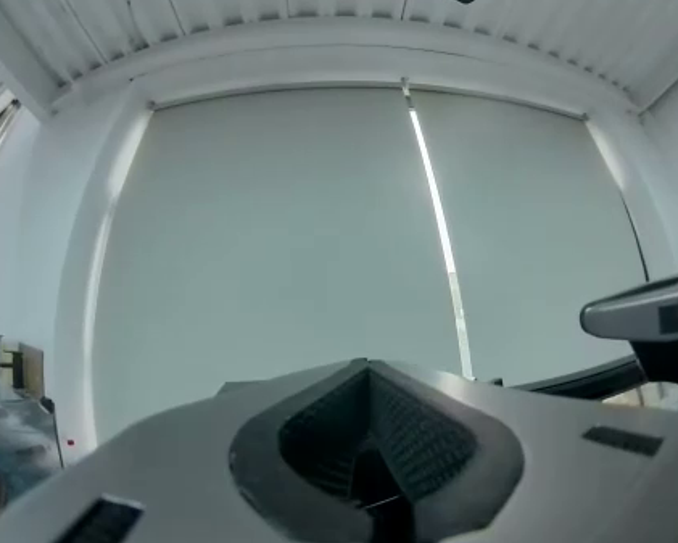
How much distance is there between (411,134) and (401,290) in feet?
2.880

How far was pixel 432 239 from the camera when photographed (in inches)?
41.56

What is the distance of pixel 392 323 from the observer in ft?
3.249

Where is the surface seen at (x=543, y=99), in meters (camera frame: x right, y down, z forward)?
(1.586, -1.309, 1.201)

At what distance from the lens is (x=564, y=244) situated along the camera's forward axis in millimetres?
1039

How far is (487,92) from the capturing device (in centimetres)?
121.9

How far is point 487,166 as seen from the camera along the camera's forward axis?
1.135 metres

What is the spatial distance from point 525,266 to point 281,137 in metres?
1.468

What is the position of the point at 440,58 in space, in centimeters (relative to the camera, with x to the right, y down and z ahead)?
(63.9, -137.5, 112.6)

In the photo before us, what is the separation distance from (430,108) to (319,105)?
0.694 metres

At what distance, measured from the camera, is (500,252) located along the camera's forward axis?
3.404ft

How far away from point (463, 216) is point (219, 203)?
1.209 meters

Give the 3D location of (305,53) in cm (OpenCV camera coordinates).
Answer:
(-24.5, -132.0, 113.9)

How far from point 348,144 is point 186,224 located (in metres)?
0.931

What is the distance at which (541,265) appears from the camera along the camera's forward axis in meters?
1.020

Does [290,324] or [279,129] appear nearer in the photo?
[290,324]

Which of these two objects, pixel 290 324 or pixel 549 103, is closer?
pixel 290 324

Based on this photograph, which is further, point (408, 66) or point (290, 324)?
point (408, 66)

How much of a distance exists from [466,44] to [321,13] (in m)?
0.998

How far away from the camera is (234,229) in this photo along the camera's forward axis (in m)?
1.089

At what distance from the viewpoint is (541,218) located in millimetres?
1069
